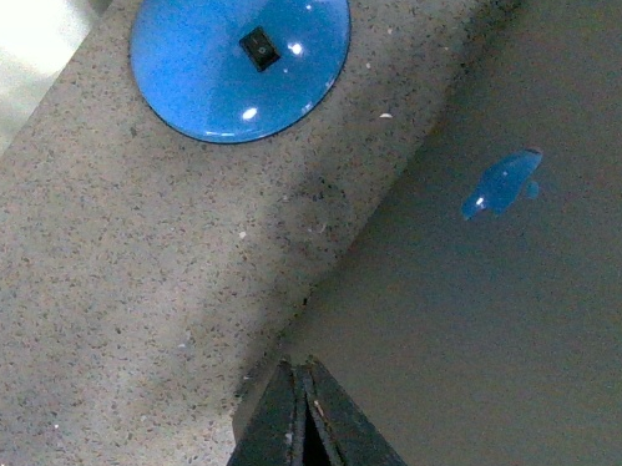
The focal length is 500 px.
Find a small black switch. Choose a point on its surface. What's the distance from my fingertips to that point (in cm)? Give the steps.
Where the fingertips would meet: pixel (289, 373), depth: about 10.2 cm
Small black switch: pixel (256, 42), depth: about 27.7 cm
Ahead = object depth - fingertip depth = 27.7 - 10.2 = 17.5 cm
Right of the fingertips: about -0.3 cm
Down from the fingertips: about -14.8 cm
Total distance = sqrt(ahead^2 + right^2 + down^2) = sqrt(17.5^2 + (-0.3)^2 + (-14.8)^2) = 22.9 cm
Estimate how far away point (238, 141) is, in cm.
30.3
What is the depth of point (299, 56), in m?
0.29
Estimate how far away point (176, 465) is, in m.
0.28
